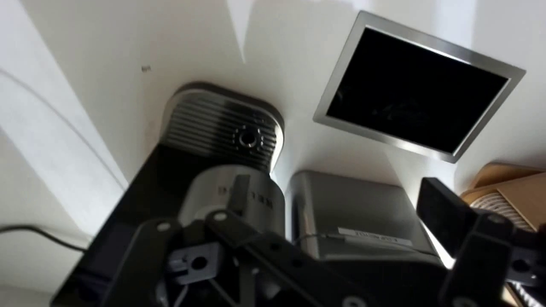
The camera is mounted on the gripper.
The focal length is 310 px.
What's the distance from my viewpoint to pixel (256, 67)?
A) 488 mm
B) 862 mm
A
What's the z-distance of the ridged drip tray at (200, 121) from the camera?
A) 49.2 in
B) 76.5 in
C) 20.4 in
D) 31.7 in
C
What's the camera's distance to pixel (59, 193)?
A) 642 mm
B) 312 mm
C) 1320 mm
A
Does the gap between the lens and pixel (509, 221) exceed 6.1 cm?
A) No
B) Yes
B
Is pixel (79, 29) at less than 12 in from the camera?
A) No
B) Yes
A
